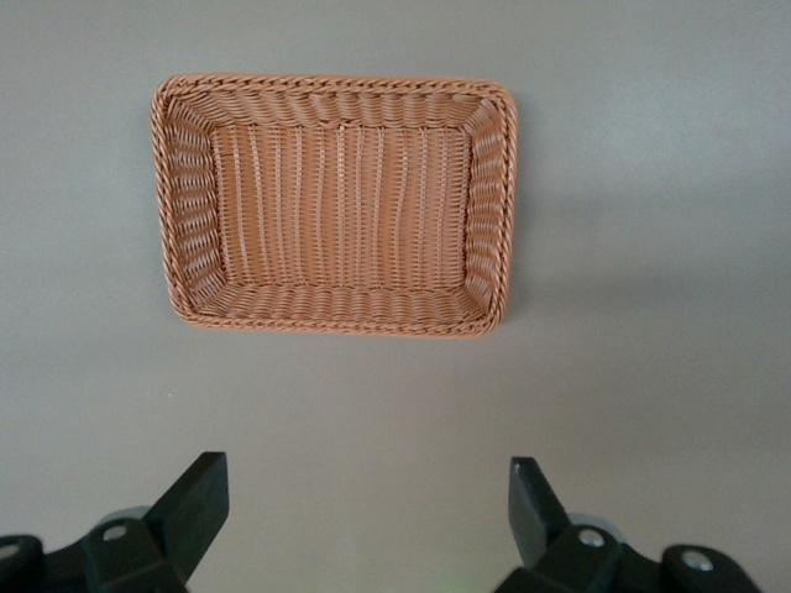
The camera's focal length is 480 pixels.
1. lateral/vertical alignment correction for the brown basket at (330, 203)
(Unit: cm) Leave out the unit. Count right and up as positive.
[-6.5, 13.8]
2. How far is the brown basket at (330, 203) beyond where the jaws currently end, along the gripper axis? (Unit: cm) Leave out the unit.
37.0
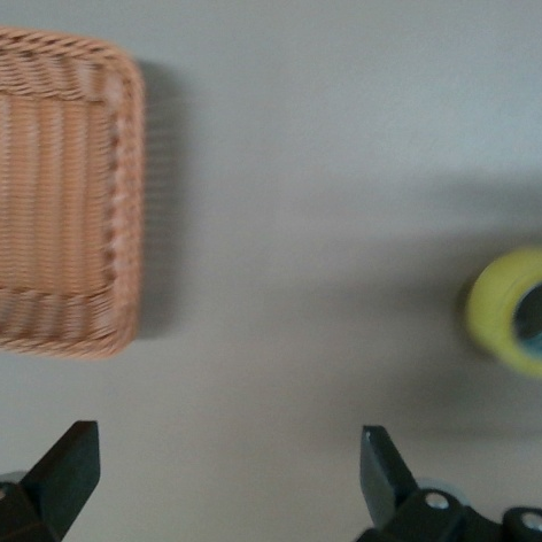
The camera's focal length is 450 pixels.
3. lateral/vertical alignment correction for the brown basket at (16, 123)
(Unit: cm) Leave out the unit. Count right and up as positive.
[-19.8, 17.8]
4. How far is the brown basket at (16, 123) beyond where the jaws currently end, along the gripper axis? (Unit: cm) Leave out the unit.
23.1
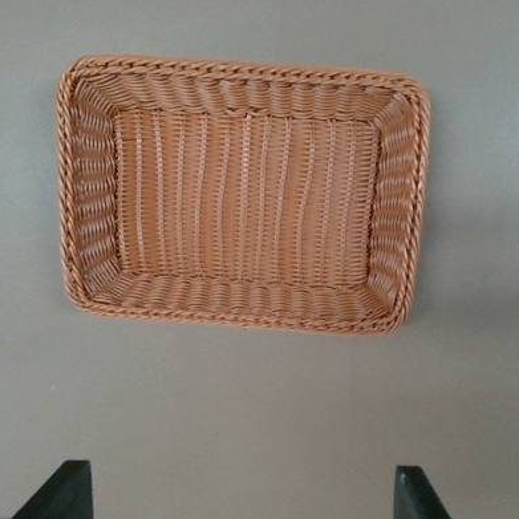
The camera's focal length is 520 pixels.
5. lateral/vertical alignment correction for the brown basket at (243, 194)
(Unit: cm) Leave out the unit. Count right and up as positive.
[-2.5, 13.9]
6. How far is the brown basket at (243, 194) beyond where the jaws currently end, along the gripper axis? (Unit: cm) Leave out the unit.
39.5
